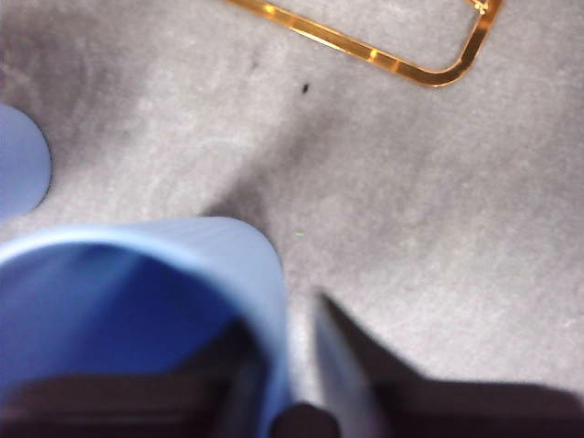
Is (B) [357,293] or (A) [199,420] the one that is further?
(B) [357,293]

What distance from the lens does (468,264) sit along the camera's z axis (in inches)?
6.80

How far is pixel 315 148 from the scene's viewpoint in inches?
7.00

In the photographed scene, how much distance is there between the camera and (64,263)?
6.18 inches

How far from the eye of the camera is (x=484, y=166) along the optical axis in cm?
16.5

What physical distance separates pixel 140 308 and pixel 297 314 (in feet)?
0.222

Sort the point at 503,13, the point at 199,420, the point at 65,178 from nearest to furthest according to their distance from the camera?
1. the point at 199,420
2. the point at 503,13
3. the point at 65,178

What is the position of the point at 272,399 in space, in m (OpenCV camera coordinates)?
(-0.006, 0.055, 0.126)

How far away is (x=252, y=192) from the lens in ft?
0.612

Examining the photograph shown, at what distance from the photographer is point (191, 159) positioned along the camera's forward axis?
19.0 cm

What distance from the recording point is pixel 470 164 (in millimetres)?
166

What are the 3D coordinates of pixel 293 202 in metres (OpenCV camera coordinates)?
(0.001, -0.007, 0.184)

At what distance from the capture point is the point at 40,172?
19.9 cm

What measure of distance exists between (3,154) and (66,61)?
52 mm

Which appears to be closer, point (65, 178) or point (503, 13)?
point (503, 13)

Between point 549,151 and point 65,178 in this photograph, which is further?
point 65,178

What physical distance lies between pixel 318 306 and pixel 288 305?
0.072m

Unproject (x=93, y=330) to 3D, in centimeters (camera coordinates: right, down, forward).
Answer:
(-7.1, 4.0, 15.1)

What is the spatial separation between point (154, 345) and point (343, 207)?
9.5 cm

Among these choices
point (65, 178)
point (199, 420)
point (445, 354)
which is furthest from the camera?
point (65, 178)

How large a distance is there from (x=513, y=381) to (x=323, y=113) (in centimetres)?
14.0

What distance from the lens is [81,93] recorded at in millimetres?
196

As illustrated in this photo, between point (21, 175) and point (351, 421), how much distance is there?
179mm
